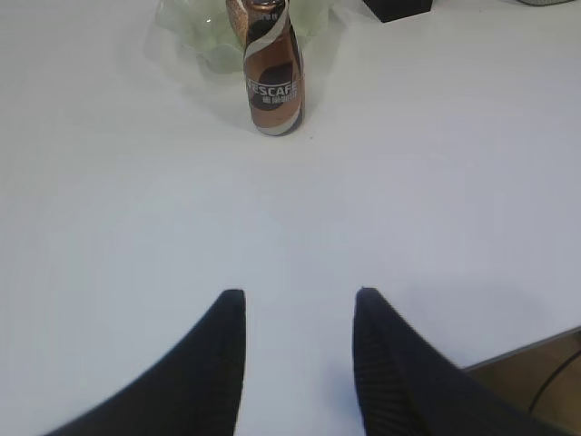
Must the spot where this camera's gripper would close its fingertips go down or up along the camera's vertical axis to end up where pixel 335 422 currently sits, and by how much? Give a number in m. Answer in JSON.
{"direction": "down", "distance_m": 0.115}

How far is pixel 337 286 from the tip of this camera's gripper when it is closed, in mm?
244

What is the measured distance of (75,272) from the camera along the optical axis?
380mm

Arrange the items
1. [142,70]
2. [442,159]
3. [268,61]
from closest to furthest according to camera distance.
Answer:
1. [268,61]
2. [442,159]
3. [142,70]

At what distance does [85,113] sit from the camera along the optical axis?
0.501m

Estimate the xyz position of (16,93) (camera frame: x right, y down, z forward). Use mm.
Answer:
(-321, -129, 527)

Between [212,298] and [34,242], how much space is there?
175mm

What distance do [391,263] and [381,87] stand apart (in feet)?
0.737

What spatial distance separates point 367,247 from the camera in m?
0.380

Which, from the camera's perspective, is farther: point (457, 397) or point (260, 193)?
point (260, 193)

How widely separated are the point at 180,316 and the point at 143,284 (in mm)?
45

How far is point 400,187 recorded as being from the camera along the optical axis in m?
0.416

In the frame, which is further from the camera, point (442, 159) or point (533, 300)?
point (442, 159)

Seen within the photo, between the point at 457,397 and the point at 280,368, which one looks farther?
the point at 280,368

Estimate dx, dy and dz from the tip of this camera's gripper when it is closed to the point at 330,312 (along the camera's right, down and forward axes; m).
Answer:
(0.028, 0.052, 0.227)

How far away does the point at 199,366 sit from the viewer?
0.080 meters

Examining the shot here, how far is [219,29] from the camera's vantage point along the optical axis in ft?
1.900

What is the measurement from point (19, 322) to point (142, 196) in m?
0.142

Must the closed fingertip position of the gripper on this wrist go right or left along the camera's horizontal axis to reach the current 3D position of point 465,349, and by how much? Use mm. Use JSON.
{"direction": "right", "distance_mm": 123}

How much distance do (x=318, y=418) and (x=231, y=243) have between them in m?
0.156

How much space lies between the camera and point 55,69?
0.552 m

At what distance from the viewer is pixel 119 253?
0.388 meters

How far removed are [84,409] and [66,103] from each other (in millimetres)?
344

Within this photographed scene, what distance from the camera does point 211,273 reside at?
37.2 centimetres

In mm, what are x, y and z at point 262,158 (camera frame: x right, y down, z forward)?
(-29, -45, 447)

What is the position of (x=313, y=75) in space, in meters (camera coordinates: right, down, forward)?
(0.026, -0.149, 0.522)

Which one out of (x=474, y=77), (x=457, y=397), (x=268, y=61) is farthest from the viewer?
(x=474, y=77)
